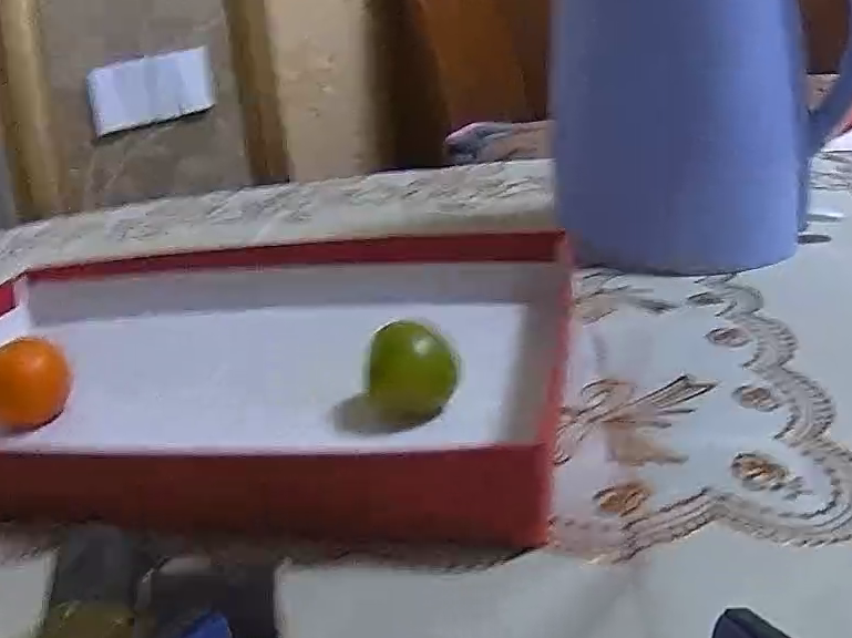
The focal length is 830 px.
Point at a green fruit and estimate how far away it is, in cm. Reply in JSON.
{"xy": [411, 367], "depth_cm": 28.3}
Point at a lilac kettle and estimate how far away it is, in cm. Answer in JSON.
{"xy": [688, 131], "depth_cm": 39.4}
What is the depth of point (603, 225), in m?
0.43
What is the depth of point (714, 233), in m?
0.41
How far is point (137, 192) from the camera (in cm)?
103.7
